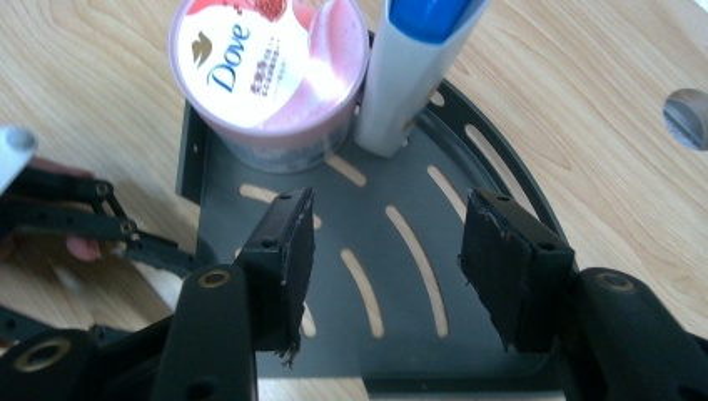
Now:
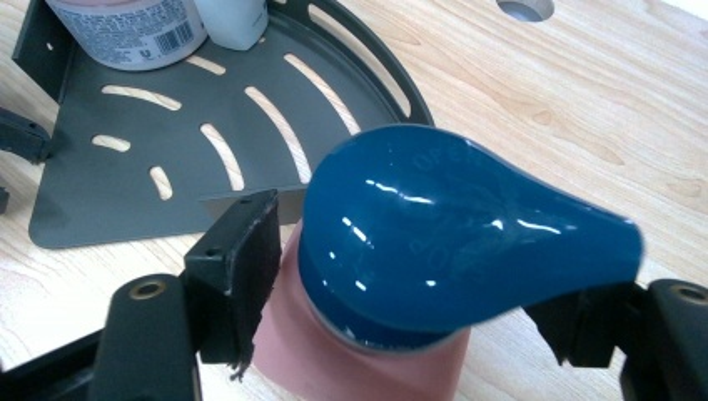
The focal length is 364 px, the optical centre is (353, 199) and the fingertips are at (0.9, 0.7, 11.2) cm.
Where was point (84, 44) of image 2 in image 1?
[227, 142]
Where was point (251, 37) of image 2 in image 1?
[397, 142]
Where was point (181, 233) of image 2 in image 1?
[326, 377]
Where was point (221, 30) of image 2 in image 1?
[369, 132]
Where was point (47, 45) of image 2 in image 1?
[194, 148]
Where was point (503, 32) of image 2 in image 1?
[663, 161]
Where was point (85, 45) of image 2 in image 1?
[228, 143]
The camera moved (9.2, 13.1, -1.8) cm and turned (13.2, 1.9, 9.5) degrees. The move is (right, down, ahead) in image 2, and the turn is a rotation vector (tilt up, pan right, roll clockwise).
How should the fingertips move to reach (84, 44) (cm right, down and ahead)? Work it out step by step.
Match in image 1: (227, 142)
Lens distortion: small
Corrected for the turn = (227, 142) rotated by (-13.2, -1.9, -9.5) degrees = (213, 249)
Parallax in y = 249 - 44 = 205 px
Pixels from centre = 249 - 199 = 50 px
Depth = (focal length * move down - pixels from centre * move ahead) / parallax = (364 * 13.1 - 50 * (-1.8)) / 205 = (4768.4 - (-90)) / 205 = 4858.4 / 205 = 23.7 cm
Right of the camera: about -17.7 cm
Down from the camera: about -10.2 cm
Offset = (right, down, depth) - fingertips = (-17.7, -10.2, 23.7) - (0.9, 0.7, 11.2) = (-18.6, -10.9, 12.5) cm
Would closing now pinch that exact spot? no
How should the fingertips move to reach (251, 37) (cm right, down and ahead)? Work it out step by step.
Match in image 1: (397, 142)
Lens distortion: small
Corrected for the turn = (397, 142) rotated by (-13.2, -1.9, -9.5) degrees = (381, 221)
Parallax in y = 221 - 37 = 184 px
Pixels from centre = 221 - 199 = 22 px
Depth = (focal length * move down - pixels from centre * move ahead) / parallax = (364 * 13.1 - 22 * (-1.8)) / 184 = (4768.4 - (-39.6)) / 184 = 4808 / 184 = 26.1 cm
Right of the camera = (x - centre x) * depth / focal length = (251 - 353) * 26.1 / 364 = -7.3 cm
Down from the camera = (y - centre y) * depth / focal length = (37 - 199) * 26.1 / 364 = -11.6 cm
Offset = (right, down, depth) - fingertips = (-7.3, -11.6, 26.1) - (0.9, 0.7, 11.2) = (-8.2, -12.3, 14.9) cm
Would closing now pinch that exact spot? no
